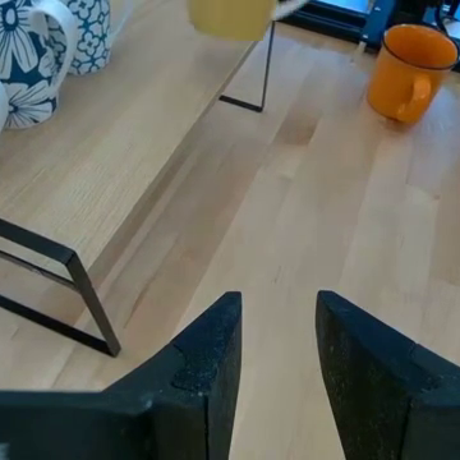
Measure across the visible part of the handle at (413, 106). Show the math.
Real size ≈ 6.8 cm
Endpoints: (406, 122), (427, 78)
Size in the image = √((427 − 406)² + (122 − 78)²) = 49 px
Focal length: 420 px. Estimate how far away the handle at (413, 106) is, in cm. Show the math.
Depth = focal length × real size ÷ size in the image = 420 × 6.8 ÷ 49 = 58.3 cm
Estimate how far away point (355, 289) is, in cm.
45.6
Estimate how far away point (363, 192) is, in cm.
54.0
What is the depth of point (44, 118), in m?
0.361
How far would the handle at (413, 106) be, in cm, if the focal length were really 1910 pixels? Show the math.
Depth = focal length × real size ÷ size in the image = 1910 × 6.8 ÷ 49 = 265.1 cm
